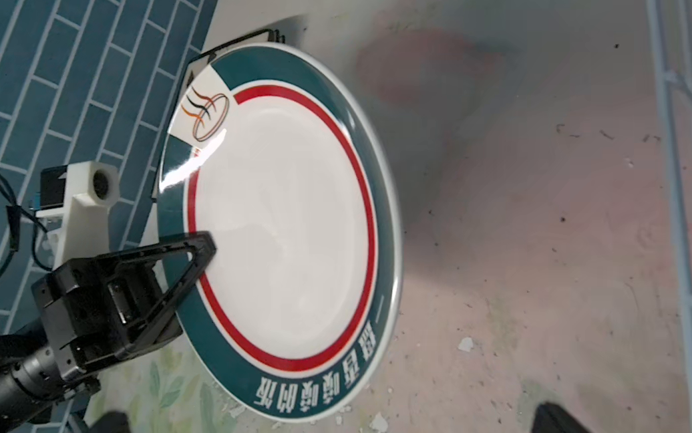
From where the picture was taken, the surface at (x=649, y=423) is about 27.0 cm away.
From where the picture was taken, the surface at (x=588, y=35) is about 33.5 cm away.
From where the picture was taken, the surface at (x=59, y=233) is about 29.5 cm away.
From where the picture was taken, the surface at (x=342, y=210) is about 24.7 cm away.
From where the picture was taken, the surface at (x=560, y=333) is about 30.8 cm away.
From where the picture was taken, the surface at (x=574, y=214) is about 31.7 cm away.
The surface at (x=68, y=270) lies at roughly 27.7 cm from the camera.
